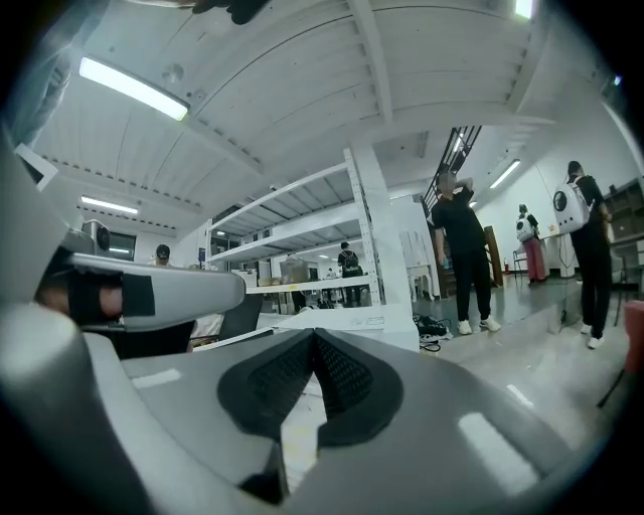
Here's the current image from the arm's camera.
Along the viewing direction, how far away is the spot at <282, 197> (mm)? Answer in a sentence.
In camera coordinates, the spot at <282, 197> has a depth of 1349 millimeters.

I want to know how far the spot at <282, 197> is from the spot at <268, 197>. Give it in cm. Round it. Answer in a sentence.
The Euclidean distance from the spot at <282, 197> to the spot at <268, 197> measures 13 centimeters.

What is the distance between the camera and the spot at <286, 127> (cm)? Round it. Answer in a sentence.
The depth of the spot at <286, 127> is 152 centimeters.

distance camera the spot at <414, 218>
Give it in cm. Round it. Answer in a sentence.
The depth of the spot at <414, 218> is 296 centimeters.

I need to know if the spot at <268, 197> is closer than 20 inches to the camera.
no

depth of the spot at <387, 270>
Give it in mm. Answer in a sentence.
The range from the camera to the spot at <387, 270> is 1204 millimeters.

